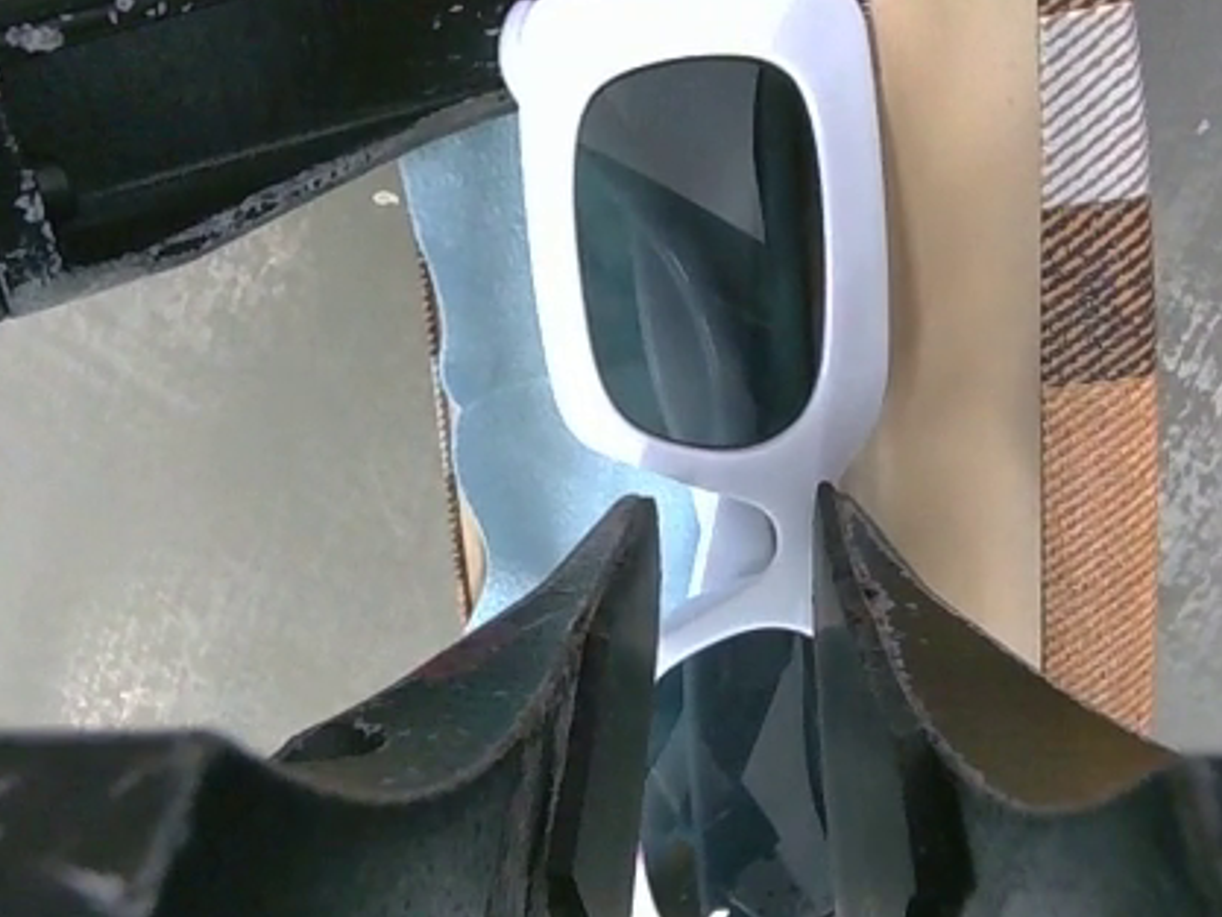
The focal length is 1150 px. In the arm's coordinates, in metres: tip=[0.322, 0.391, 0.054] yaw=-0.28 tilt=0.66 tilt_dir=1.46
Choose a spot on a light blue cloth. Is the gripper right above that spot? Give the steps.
Light blue cloth: at (534, 487)
Spot straight below the gripper: (737, 509)
Gap right in the picture ≈ -0.027 m
Gap up in the picture ≈ 0.001 m
Picture right, in the arm's axes = (cos(yaw), sin(yaw)) = (cos(-0.28), sin(-0.28)) = (0.961, -0.276)
Picture up, in the arm's axes = (-sin(yaw), cos(yaw)) = (0.276, 0.961)
Move = gap right * picture right + gap up * picture up = -0.027 * (0.961, -0.276) + 0.001 * (0.276, 0.961) = (-0.026, 0.008) m
Goal = tip + move = (0.322, 0.391) + (-0.026, 0.008) = (0.296, 0.399) m
Length of the move = sqrt((-0.026)^2 + 0.008^2) = 0.027 m
Lined up (within 0.02 m)? 0.027 >= 0.02, so no
